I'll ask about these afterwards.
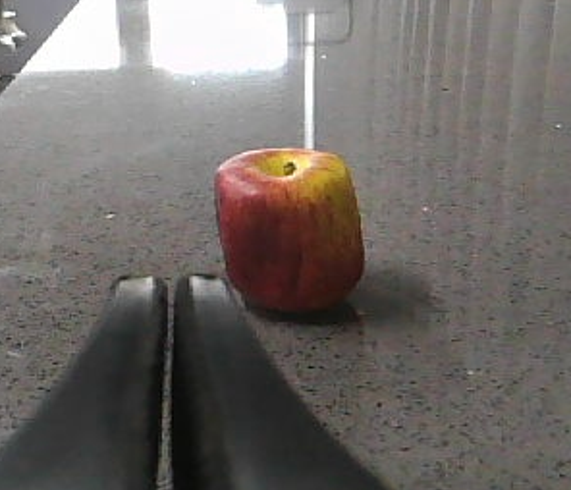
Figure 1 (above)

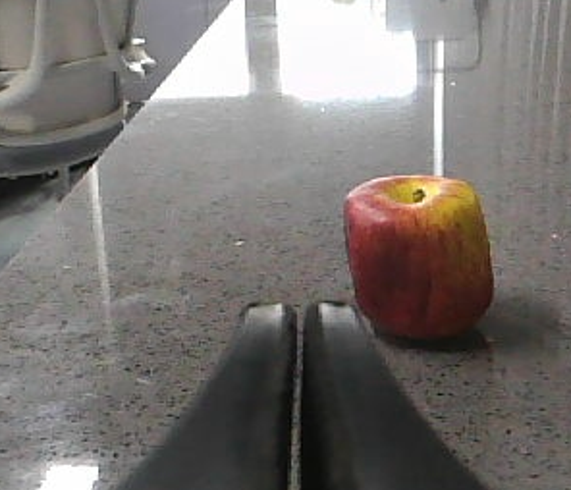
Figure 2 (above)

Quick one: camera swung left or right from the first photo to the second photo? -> Left
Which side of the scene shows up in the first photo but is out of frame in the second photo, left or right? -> Right
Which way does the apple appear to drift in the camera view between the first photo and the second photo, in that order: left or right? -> Right
